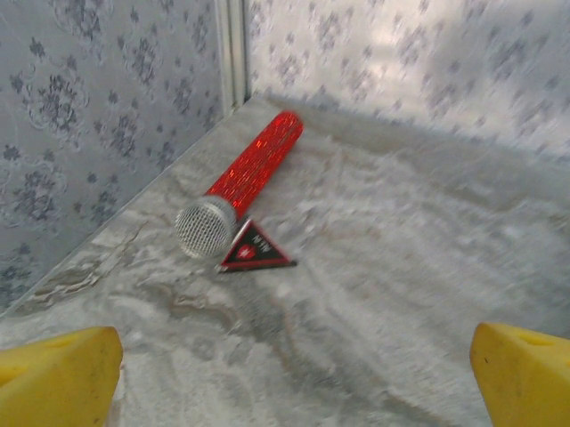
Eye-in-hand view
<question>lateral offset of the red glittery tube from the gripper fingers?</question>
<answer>4.6 centimeters left</answer>
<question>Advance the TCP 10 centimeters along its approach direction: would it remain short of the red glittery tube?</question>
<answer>yes</answer>
